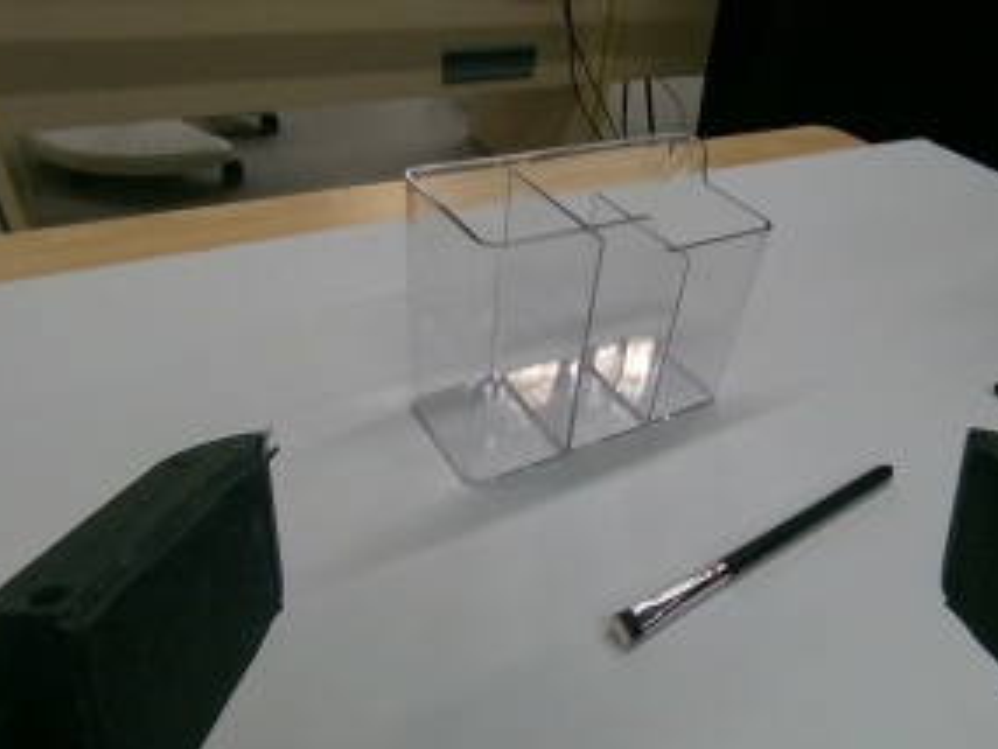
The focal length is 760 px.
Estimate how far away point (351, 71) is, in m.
1.410
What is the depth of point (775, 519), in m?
0.288
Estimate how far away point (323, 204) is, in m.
0.497
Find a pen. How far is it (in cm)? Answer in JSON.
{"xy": [663, 607], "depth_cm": 24.7}
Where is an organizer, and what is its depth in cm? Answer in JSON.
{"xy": [586, 253], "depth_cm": 24.1}
